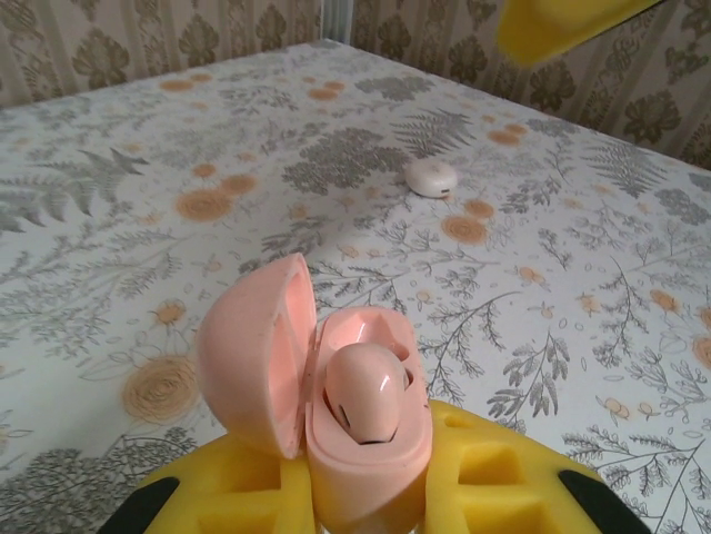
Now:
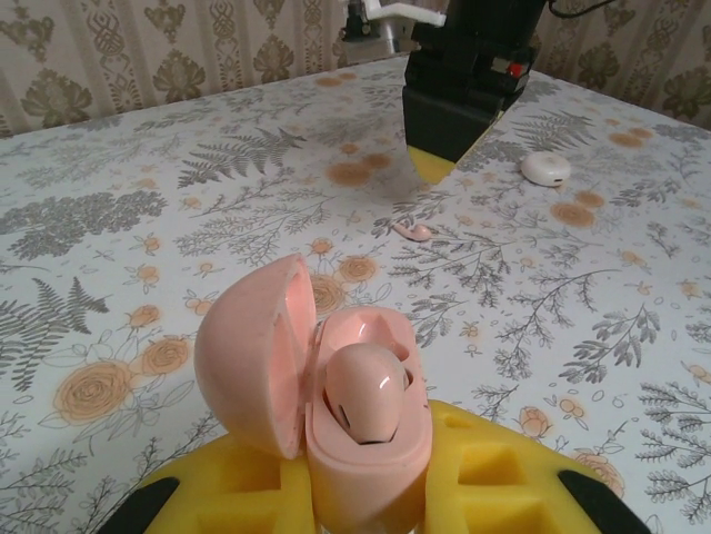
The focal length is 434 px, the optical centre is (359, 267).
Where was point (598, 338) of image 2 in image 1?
[511, 385]
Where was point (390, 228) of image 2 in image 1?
hidden
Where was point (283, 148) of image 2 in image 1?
[118, 176]
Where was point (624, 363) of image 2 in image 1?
[542, 411]
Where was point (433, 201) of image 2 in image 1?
[310, 230]
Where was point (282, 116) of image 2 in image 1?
[117, 132]
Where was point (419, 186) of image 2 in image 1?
[292, 212]
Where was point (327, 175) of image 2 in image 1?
[176, 208]
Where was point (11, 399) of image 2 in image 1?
out of view
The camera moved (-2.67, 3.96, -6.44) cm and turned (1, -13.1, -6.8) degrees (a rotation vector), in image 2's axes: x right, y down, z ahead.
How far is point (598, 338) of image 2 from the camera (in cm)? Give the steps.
In image 1: (511, 385)
Lens distortion: small
Without the rotation = (511, 385) rotated by (-1, 13.1, 6.8) degrees = (617, 433)
Shift in y = 433 − 338 = 95 px
Pixels from centre = 433 − 267 = 166 px
Depth = (focal length × move down − pixels from centre × move ahead) / shift = (434 × 3.96 − 166 × (-6.44)) / 95 = (1718.64 − (-1069.04)) / 95 = 2787.68 / 95 = 29.3 cm
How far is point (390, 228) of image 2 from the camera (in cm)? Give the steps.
In image 1: hidden, so can't triangulate
Estimated depth ≈ 37.7 cm
